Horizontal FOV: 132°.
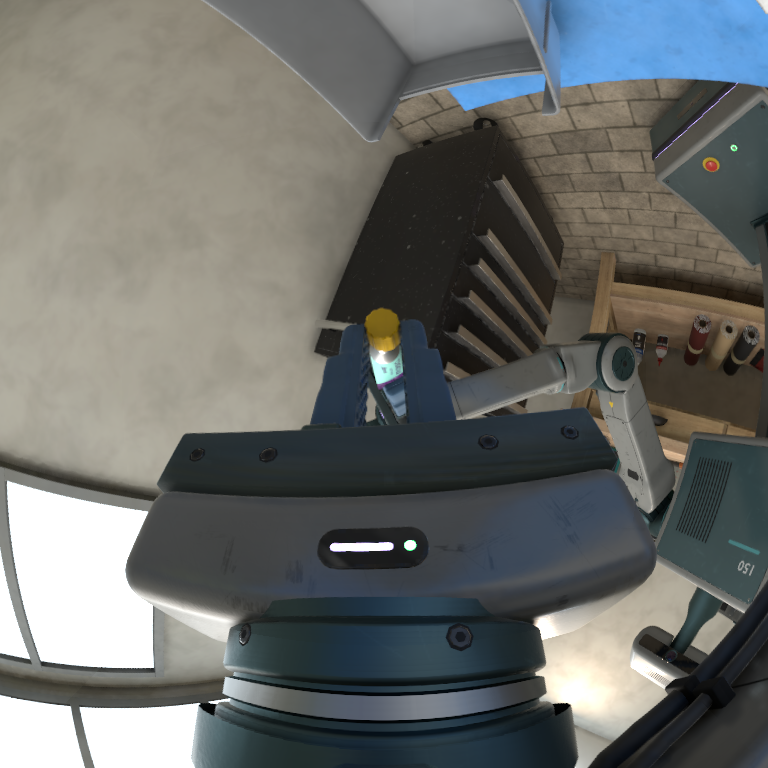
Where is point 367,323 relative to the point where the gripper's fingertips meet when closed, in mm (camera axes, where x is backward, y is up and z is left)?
(11, 6, 8)

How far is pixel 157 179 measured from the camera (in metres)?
0.616

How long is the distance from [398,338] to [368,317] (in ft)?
0.058

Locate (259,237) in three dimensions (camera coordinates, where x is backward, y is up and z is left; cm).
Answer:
(-86.4, 42.8, 36.4)

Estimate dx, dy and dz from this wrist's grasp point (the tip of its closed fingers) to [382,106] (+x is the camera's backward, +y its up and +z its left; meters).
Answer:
(-0.046, 0.208, 0.001)

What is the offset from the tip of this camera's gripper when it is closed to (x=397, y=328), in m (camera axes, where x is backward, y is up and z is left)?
(0.013, 0.004, -0.006)

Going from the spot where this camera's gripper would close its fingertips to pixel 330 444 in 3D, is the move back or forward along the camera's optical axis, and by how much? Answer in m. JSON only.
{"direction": "back", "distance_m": 0.087}

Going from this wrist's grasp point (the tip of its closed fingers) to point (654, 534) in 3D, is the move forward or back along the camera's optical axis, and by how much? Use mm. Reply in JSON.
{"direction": "forward", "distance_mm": 326}

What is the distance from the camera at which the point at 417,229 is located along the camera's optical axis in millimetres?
887

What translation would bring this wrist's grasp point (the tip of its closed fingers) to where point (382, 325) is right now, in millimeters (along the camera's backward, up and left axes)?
(12, 5, 1)

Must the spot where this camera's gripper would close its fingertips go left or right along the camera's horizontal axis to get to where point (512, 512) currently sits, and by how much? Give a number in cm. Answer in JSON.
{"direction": "right", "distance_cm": 2.3}

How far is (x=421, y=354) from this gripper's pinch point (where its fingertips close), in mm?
39

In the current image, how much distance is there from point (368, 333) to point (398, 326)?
0.046 feet

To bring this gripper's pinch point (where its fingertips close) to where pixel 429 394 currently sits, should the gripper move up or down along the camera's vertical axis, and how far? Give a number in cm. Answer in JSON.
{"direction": "down", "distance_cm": 2.5}

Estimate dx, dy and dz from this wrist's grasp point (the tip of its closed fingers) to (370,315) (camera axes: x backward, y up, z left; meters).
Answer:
(0.010, 0.010, 0.007)

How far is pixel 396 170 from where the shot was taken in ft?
3.490

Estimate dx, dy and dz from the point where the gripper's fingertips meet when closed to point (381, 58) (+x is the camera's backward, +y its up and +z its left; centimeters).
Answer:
(-2.4, 25.4, 0.2)

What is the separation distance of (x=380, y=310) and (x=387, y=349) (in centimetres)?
2.0

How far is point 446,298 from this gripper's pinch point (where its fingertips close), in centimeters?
64.2

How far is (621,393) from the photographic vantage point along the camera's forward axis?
0.465 metres
